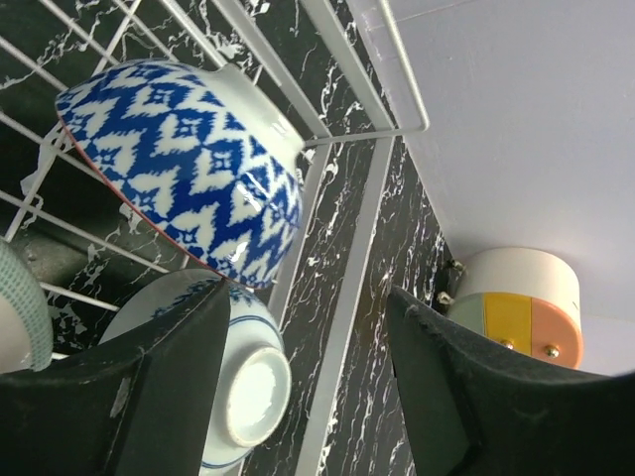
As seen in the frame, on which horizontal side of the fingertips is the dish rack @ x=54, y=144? left
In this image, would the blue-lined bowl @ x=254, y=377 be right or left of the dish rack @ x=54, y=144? right
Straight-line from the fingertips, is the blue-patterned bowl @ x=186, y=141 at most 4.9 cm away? no
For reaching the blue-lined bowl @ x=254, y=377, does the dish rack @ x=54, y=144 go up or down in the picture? down
